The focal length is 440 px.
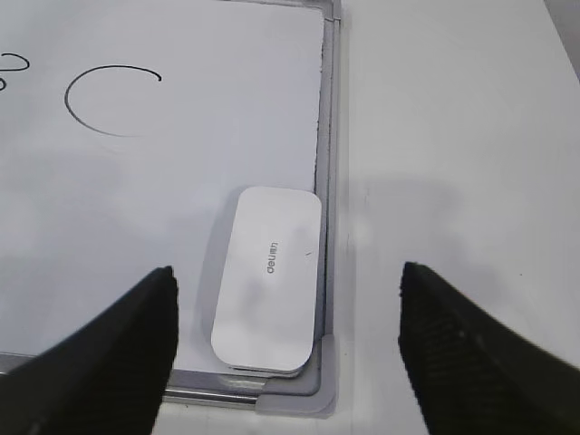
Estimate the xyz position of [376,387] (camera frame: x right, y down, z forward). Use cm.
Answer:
(5.4, 12.0, 28.7)

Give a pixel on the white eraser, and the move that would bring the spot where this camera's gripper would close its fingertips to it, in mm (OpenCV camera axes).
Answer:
(269, 280), offset (-13, 25, 162)

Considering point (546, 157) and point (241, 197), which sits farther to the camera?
point (546, 157)

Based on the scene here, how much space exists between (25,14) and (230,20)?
0.730 ft

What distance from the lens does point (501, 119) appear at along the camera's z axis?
1.418ft

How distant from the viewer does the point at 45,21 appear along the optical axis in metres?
0.482

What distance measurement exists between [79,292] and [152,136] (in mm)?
149

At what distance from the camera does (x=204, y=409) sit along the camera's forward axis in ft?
0.891

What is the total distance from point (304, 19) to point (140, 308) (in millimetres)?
470

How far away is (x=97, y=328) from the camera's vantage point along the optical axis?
0.087m

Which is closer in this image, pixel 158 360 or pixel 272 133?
pixel 158 360

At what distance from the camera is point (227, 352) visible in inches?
10.31

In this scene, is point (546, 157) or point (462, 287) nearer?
point (462, 287)

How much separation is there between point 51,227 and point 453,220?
1.027 ft

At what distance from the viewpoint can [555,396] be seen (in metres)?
0.064

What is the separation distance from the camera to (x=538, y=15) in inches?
21.13

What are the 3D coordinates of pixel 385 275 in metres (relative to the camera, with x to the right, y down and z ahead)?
(0.070, 0.056, 0.332)

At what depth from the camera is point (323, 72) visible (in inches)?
17.83
